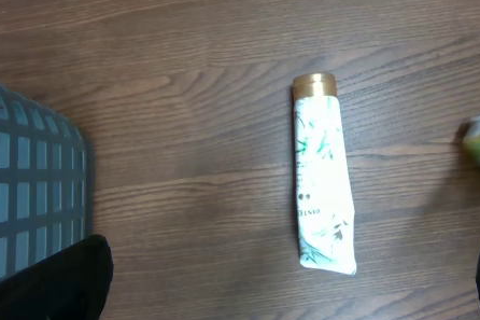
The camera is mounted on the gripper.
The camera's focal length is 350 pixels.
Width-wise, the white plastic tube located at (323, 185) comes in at 5.3 centimetres.
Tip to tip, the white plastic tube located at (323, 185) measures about 20.2 centimetres.
